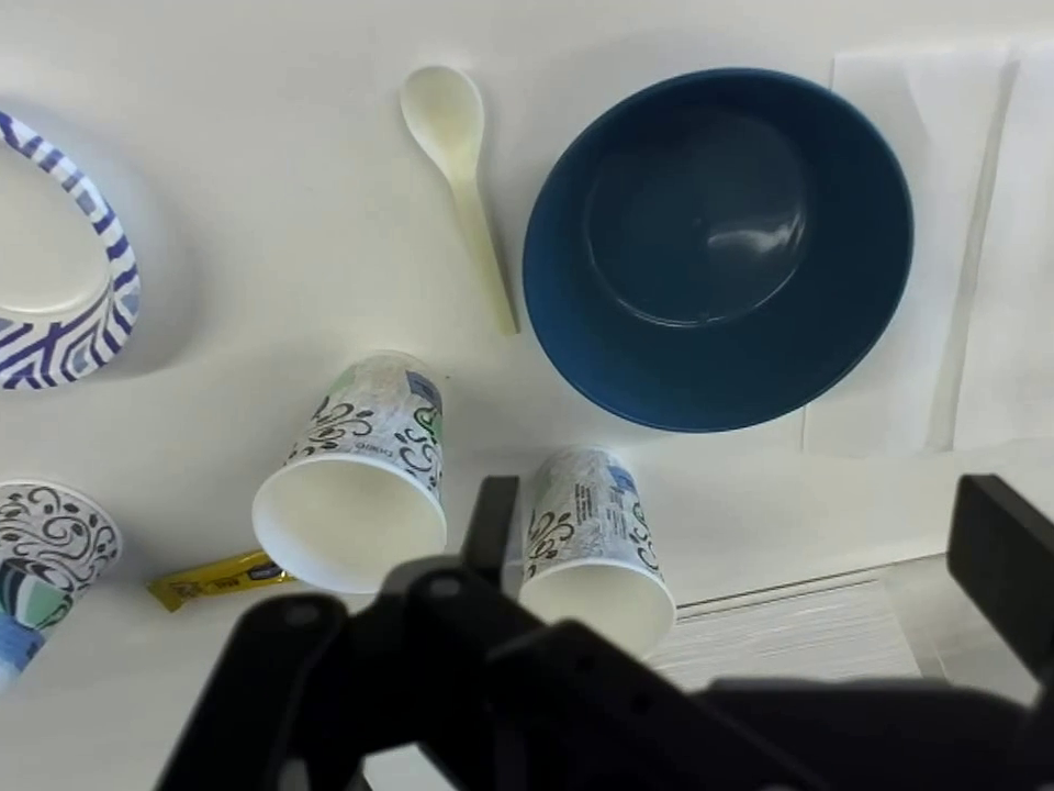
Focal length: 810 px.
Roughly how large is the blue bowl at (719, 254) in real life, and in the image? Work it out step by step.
Real size ≈ 17.4 cm
Edge pixels: (525, 250), (911, 250)
Size in the image = 911 - 525 = 386 px
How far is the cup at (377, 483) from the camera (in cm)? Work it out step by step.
Real size ≈ 8.4 cm
Edge pixels: (303, 430), (446, 532)
Size in the image = √((446 - 303)² + (532 - 430)²) = 176 px
Depth = focal length · real size / size in the image = 810 · 8.4 / 176 = 38.7 cm
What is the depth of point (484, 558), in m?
0.13
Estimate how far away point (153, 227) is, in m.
0.41
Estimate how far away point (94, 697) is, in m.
0.63
